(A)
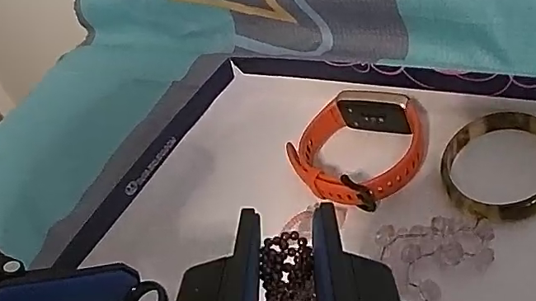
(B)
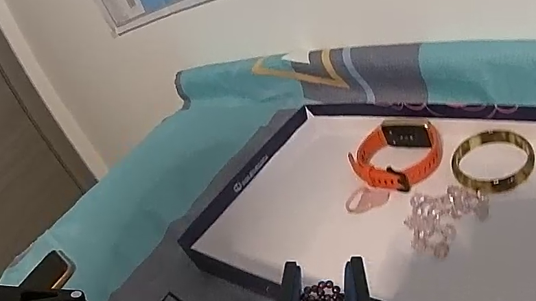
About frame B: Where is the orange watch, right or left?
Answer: right
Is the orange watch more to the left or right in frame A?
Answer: right
